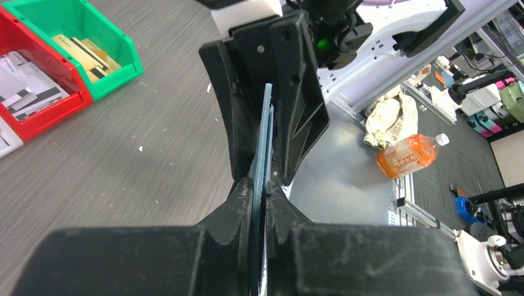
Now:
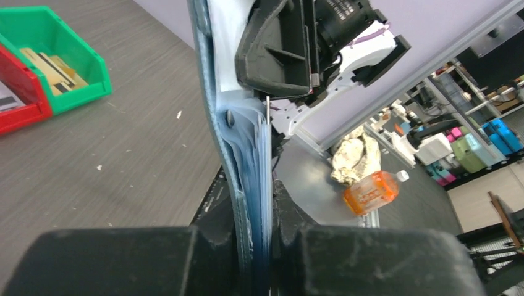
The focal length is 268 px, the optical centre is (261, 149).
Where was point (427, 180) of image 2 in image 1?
[468, 133]
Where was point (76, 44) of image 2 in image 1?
[104, 26]
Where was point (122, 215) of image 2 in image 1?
[166, 192]
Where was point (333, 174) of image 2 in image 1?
[366, 137]
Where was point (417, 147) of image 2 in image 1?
[460, 102]
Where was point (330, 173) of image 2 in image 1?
[363, 137]
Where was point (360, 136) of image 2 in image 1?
[396, 96]
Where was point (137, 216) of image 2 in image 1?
[179, 192]
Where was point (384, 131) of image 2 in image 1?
[423, 86]
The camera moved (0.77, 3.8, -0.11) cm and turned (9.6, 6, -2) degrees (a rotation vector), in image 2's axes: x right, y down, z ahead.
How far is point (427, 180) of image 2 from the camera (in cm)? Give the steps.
In image 1: (468, 133)
Lens distortion: small
Corrected for the turn = (468, 133) rotated by (-9.6, -6, 2) degrees = (427, 184)
Parallax in y = 184 - 180 = 4 px, too small to triangulate
Estimated depth ≈ 451.1 cm
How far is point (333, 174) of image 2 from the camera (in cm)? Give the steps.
In image 1: (366, 137)
Lens distortion: small
Corrected for the turn = (366, 137) rotated by (-9.6, -6, 2) degrees = (335, 185)
Parallax in y = 185 - 174 = 11 px
Pixels from centre = 185 - 149 = 36 px
Depth = (focal length * move down - pixels from centre * move ahead) / parallax = (268 * 3.8 - 36 * (-0.11)) / 11 = (1018.4 - (-3.96)) / 11 = 1022.36 / 11 = 92.9 cm
